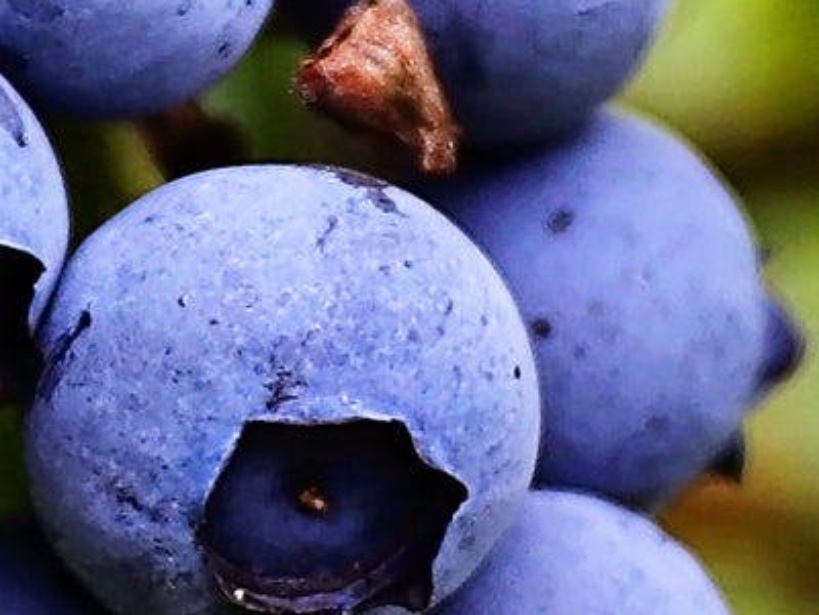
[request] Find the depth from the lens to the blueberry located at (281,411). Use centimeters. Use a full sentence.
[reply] The estimated depth of the blueberry located at (281,411) from the camera is 10.0 centimeters.
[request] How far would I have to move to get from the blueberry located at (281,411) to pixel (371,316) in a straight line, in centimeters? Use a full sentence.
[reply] The blueberry located at (281,411) and pixel (371,316) sit about 0.4 centimeters from each other.
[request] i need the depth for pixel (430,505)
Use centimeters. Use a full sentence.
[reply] From the viewpoint of this photo, pixel (430,505) is 10.2 centimeters away.
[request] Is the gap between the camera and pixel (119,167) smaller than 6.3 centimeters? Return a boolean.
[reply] false
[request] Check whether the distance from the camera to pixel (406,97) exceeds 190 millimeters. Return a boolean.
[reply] false
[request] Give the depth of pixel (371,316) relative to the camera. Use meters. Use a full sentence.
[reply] In this image, the depth of pixel (371,316) is roughly 0.101 meters.
